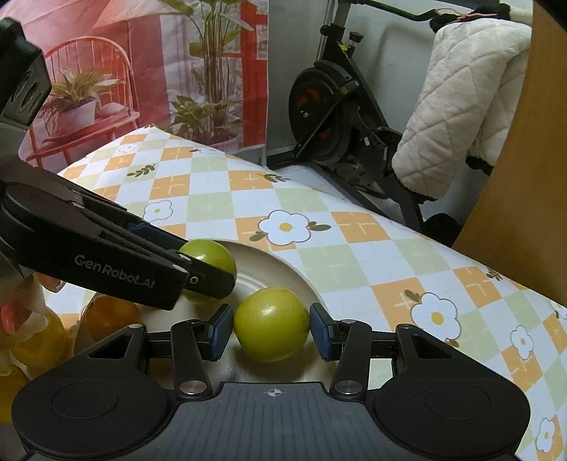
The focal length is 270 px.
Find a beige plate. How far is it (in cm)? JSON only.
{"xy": [260, 269], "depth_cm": 21.7}
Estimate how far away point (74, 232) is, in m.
0.069
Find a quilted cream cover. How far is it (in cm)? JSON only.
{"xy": [463, 114], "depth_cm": 37.4}
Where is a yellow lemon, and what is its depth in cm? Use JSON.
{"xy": [272, 319], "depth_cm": 13.1}
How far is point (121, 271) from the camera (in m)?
0.086
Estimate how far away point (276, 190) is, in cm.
33.2
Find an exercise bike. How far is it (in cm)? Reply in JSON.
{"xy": [337, 120], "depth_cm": 97.3}
